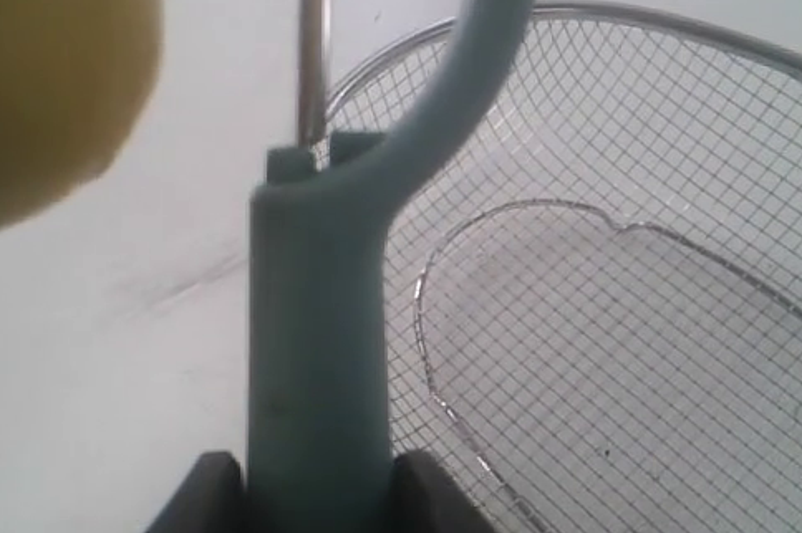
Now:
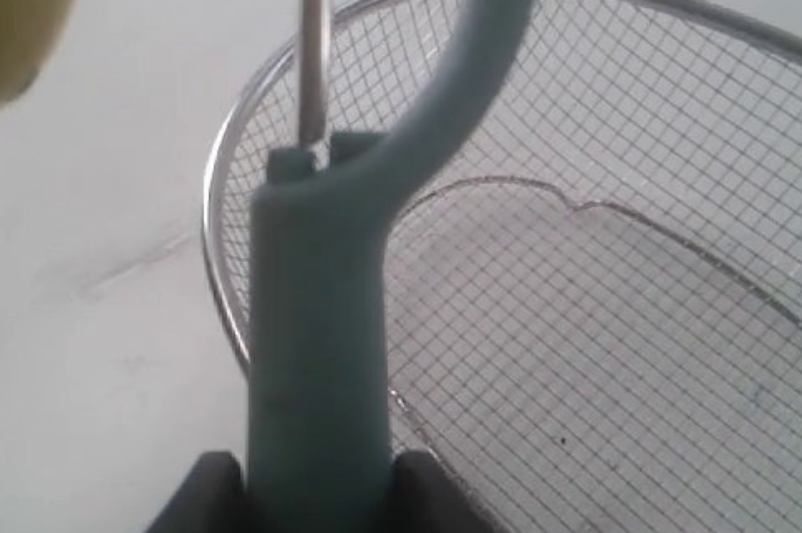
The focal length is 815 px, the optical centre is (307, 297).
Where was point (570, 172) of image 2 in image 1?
[615, 196]
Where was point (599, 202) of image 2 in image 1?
[642, 225]
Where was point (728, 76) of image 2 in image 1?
[768, 106]
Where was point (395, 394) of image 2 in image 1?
[444, 406]
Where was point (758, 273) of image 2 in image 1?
[797, 294]
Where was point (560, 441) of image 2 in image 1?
[604, 452]
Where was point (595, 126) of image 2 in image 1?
[639, 152]
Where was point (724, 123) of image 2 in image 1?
[765, 150]
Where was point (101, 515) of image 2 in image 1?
hidden
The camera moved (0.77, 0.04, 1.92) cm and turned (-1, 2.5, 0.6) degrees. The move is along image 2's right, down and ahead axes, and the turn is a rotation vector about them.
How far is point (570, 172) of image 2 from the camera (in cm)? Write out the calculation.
Same point in image 1: (615, 196)
Lens distortion: small
Corrected for the turn = (615, 196) rotated by (1, -2.5, -0.6) degrees = (575, 180)
Disparity in y = 180 − 172 = 8 px, too small to triangulate
Depth by eye ≈ 31.8 cm
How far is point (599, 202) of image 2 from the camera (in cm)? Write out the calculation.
Same point in image 1: (642, 225)
Lens distortion: small
Corrected for the turn = (642, 225) rotated by (1, -2.5, -0.6) degrees = (601, 209)
Disparity in y = 209 − 202 = 7 px, too small to triangulate
Depth by eye ≈ 31.3 cm
